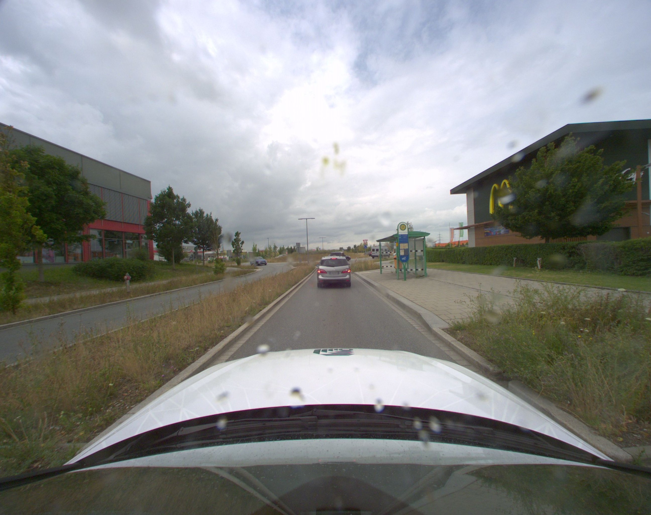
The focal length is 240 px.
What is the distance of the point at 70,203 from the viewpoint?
47.0ft

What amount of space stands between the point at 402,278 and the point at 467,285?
430 centimetres

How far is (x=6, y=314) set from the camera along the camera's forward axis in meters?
7.90

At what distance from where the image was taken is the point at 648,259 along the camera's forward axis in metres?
9.01

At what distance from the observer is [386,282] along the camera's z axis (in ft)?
39.3

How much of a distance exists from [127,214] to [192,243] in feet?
25.0

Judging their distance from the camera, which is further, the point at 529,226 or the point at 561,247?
the point at 529,226

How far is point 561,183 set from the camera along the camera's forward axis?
12.2 meters

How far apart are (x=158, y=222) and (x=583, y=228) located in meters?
33.7

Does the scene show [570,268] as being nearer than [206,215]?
Yes

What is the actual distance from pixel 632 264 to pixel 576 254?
90.8 inches

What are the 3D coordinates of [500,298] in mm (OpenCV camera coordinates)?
(4683, 1137, 6674)

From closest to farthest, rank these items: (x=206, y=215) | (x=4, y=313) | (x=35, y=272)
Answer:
(x=4, y=313), (x=35, y=272), (x=206, y=215)

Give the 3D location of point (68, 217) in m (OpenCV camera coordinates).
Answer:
(-16.07, -2.36, 14.98)

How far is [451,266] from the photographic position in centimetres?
1906

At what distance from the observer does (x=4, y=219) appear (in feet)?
24.9

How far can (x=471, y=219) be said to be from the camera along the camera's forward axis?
3061cm

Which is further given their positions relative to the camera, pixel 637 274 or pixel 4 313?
pixel 637 274

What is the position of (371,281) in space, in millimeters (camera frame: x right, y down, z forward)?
(2271, 1369, 13209)

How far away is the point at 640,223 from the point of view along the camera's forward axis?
17976 mm

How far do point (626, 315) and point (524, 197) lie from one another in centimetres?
1133

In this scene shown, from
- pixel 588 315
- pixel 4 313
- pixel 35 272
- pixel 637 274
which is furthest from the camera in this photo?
pixel 35 272

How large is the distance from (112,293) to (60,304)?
3.98 metres
